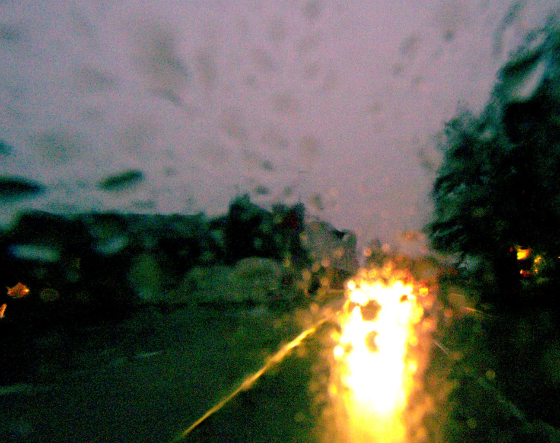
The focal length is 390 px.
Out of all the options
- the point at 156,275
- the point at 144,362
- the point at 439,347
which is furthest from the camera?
the point at 156,275

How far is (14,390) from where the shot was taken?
666cm

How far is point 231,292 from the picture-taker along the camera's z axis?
31192 mm

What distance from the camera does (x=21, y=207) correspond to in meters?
40.1

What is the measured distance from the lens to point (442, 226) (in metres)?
28.6

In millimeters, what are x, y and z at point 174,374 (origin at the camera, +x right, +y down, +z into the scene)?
(-1877, 2790, 7292)

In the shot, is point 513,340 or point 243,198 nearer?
point 513,340

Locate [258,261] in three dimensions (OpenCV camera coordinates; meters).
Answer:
(-1.63, 3.48, 34.68)

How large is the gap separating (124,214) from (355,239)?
37.6 metres

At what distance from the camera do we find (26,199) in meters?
40.4

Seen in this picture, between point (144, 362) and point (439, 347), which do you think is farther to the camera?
point (439, 347)

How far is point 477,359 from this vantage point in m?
7.45

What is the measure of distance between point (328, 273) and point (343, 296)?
47.5ft

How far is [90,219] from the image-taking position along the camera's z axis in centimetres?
4240

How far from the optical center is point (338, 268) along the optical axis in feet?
179

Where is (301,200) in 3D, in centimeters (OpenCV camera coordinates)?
(149, -121, 2427)

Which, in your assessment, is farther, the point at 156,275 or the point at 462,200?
the point at 156,275

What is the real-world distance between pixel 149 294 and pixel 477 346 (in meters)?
27.3

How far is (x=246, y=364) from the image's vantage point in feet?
25.9

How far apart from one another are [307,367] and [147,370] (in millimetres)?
3083

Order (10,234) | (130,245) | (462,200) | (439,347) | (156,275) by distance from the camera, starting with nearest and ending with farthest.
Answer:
(439,347), (10,234), (130,245), (462,200), (156,275)

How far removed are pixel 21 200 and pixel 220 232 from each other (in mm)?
18266

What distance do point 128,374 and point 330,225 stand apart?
49565 millimetres
